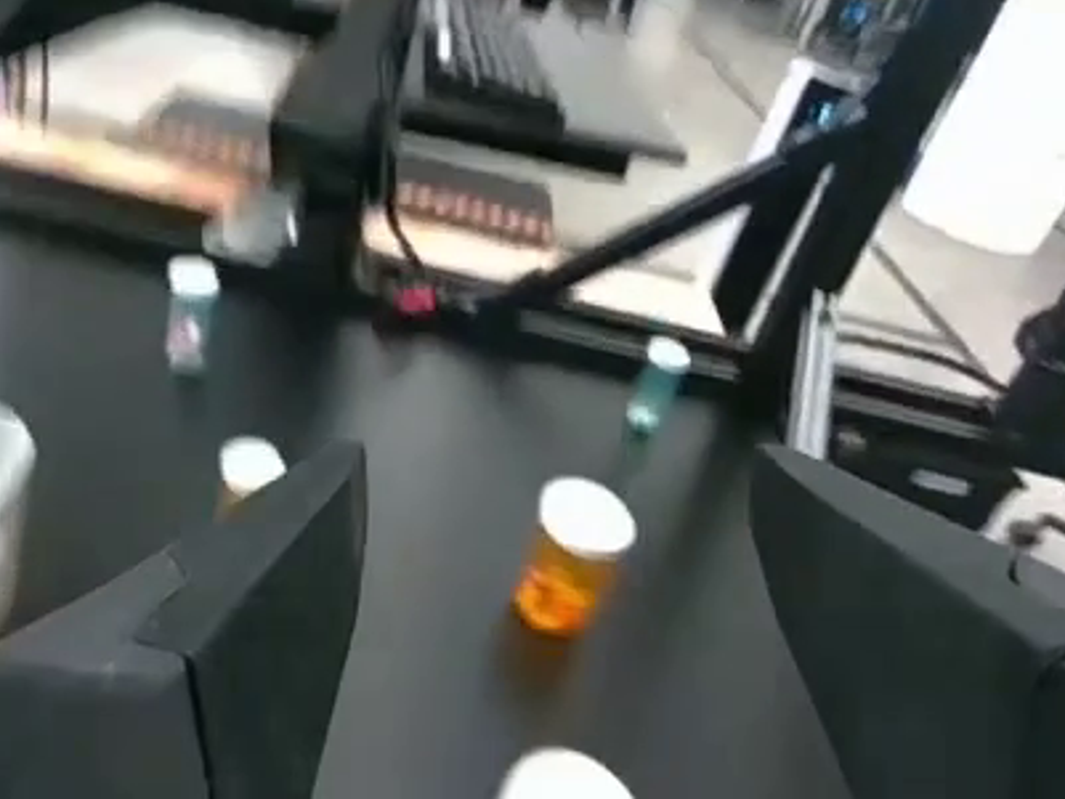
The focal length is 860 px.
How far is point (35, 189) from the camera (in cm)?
65.3
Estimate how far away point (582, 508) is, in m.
0.42
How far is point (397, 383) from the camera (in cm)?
58.6
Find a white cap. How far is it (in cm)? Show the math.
Location: (588, 521)
Edges: (540, 518), (633, 518)
Span in the image = 633 - 540 = 93 px
True span: about 4.7 cm
Distance from the camera = focal length * true span / span in the image = 860 * 4.7 / 93 = 43.5 cm
